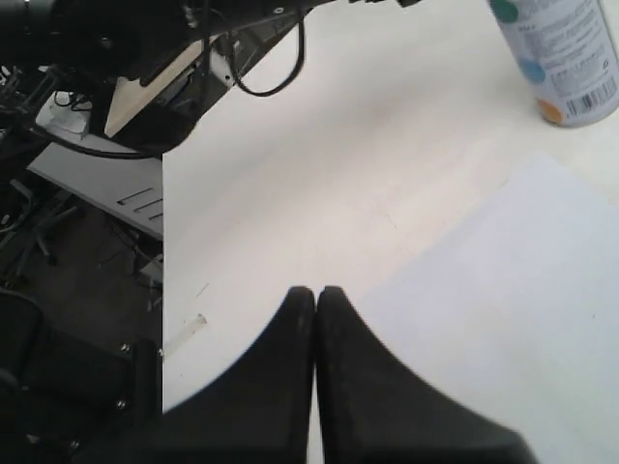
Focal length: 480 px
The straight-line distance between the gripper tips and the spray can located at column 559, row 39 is 28.1 centimetres.
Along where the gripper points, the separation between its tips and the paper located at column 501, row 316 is 16.5 centimetres.
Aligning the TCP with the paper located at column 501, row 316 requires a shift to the right.
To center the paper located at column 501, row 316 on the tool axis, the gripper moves 12.5 centimetres to the right and 9.7 centimetres down.
